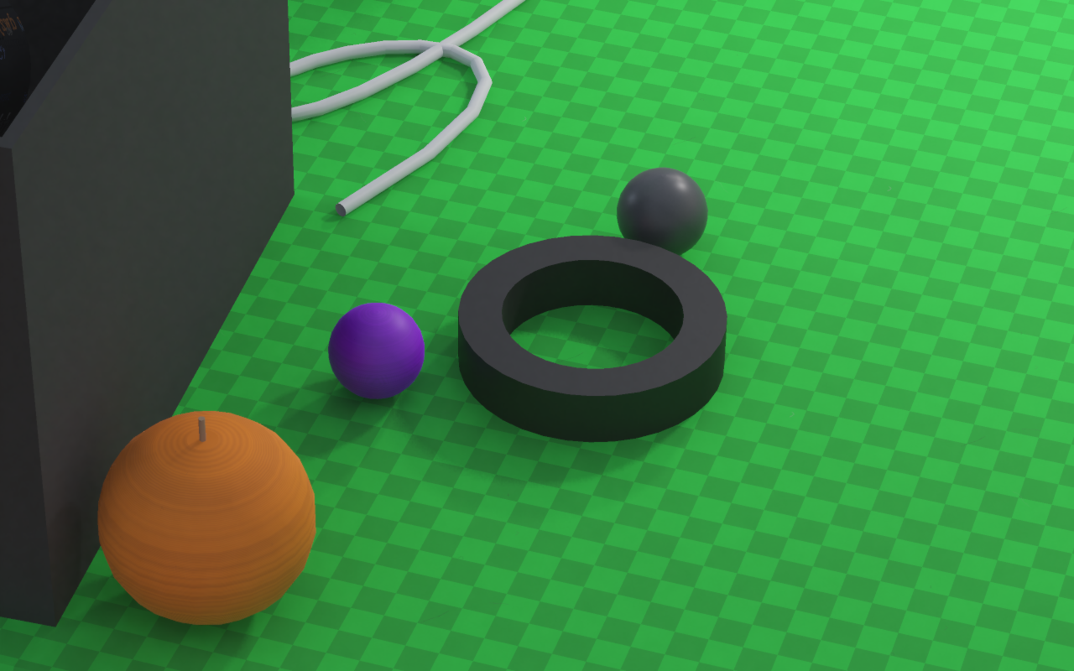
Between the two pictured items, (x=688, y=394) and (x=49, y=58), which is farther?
(x=49, y=58)

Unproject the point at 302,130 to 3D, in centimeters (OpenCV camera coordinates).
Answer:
(-10.8, -9.4, 161.2)

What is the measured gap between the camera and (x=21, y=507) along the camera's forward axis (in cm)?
130.6

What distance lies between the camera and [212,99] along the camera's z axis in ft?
4.678

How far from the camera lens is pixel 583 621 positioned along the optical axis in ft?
4.413

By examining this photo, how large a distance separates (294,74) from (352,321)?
0.803ft

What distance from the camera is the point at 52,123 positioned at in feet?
4.076

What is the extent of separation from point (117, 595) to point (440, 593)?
0.125 m

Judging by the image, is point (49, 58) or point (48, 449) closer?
point (48, 449)

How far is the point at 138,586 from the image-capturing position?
4.291 ft

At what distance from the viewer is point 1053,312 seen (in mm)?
1508

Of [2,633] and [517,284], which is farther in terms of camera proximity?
[517,284]

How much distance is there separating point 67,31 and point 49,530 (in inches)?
12.21

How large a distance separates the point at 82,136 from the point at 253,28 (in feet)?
0.668

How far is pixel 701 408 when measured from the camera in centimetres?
145.1

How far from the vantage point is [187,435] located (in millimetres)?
1311

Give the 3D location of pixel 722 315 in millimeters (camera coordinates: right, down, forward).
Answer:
(77, -8, 1463)
